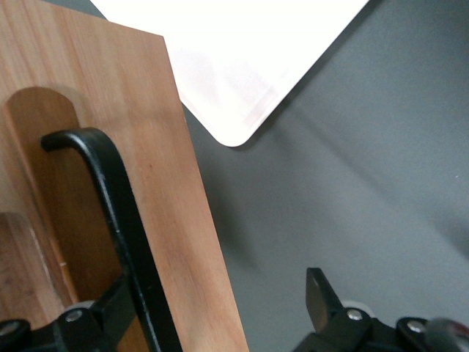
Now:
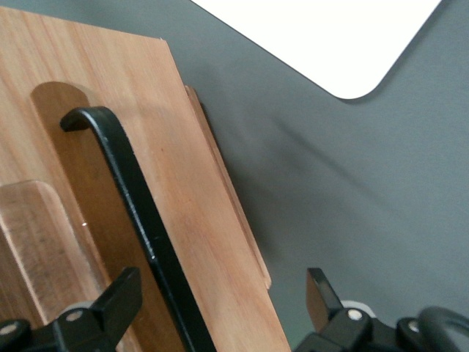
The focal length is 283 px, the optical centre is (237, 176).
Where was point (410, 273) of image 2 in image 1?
[263, 289]
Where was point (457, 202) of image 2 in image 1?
[296, 242]
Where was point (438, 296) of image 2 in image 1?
[280, 309]
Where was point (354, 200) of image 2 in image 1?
[228, 227]
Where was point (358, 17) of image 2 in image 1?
[240, 81]
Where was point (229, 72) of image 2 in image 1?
hidden
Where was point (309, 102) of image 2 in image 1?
[201, 139]
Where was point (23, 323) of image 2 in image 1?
on the gripper
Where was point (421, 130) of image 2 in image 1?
[277, 183]
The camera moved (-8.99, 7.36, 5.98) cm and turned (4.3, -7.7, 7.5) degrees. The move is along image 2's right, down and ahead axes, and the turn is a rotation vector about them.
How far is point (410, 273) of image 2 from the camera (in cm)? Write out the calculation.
Match in image 1: (263, 289)
Lens distortion: small
With the camera's turn undone = (263, 289) rotated by (-4.3, 7.7, -7.5) degrees = (321, 310)
Disparity in x = 321 - 410 = -89 px
Pixels from centre = 321 - 237 = 84 px
Depth = (focal length * move right - pixels from centre * move ahead) / disparity = (283 * (-8.99) - 84 * 5.98) / (-89) = (-2544.17 - 502.32) / (-89) = -3046.49 / (-89) = 34.2 cm
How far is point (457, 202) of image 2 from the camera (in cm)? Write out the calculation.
Match in image 1: (296, 242)
Lens distortion: small
With the camera's turn undone = (296, 242) rotated by (-4.3, 7.7, -7.5) degrees = (349, 257)
Disparity in x = 349 - 457 = -108 px
Pixels from centre = 349 - 237 = 112 px
Depth = (focal length * move right - pixels from centre * move ahead) / disparity = (283 * (-8.99) - 112 * 5.98) / (-108) = (-2544.17 - 669.76) / (-108) = -3213.93 / (-108) = 29.8 cm
